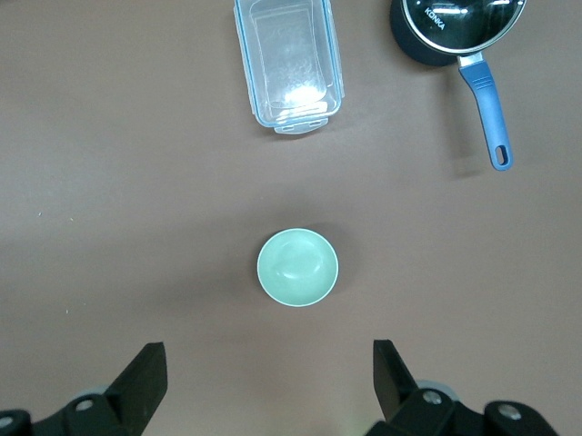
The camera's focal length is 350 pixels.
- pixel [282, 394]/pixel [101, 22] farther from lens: Pixel [282, 394].
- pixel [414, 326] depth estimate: 64.3 cm.
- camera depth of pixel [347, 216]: 61.4 cm.
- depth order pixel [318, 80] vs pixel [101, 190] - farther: Pixel [101, 190].
